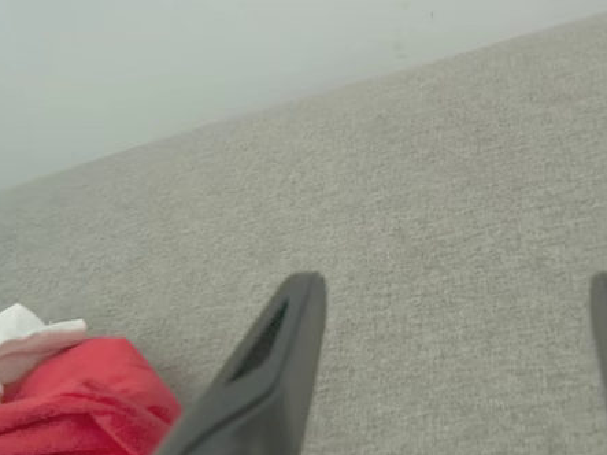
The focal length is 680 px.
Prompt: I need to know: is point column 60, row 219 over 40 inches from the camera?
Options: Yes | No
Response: No

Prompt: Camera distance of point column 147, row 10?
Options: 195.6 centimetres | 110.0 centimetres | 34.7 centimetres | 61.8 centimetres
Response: 61.8 centimetres

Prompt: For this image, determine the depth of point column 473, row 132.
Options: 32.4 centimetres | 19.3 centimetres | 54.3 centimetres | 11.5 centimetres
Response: 32.4 centimetres

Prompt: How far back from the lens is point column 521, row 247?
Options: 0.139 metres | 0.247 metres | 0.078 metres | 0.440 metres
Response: 0.247 metres

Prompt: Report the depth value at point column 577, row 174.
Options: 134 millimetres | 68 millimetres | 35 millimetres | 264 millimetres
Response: 264 millimetres

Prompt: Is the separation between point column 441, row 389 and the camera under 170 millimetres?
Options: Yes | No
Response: No

